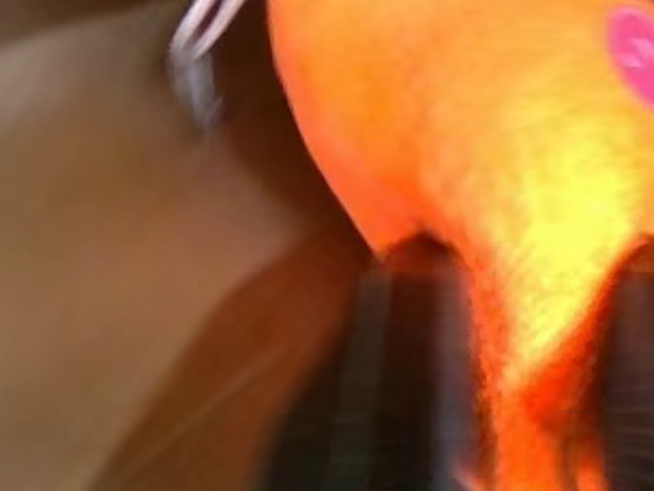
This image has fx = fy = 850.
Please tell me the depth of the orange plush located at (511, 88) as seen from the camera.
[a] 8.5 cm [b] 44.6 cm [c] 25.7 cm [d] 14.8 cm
a
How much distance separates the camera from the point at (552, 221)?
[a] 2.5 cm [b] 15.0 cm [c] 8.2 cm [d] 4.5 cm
c
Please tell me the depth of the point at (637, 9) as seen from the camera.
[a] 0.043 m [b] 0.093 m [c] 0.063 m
b
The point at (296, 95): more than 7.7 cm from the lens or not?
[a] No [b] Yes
b
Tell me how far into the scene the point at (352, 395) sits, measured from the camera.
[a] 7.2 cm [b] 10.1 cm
a
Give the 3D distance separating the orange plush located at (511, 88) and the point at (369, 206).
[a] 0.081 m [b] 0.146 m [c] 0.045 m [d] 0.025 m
d
